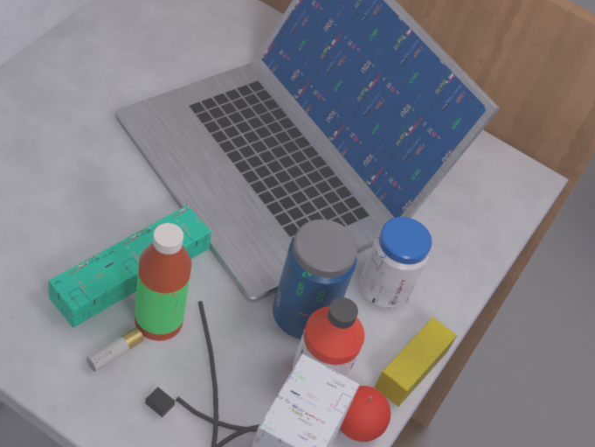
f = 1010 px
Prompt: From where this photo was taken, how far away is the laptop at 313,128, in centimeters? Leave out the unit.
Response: 136

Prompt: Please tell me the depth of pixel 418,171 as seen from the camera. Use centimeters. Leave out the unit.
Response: 126

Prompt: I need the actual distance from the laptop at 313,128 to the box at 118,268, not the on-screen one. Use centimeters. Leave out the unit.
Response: 36

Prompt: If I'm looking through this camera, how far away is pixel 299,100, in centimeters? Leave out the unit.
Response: 138

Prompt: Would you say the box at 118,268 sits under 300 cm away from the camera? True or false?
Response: true

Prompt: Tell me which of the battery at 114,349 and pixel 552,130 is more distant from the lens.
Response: pixel 552,130

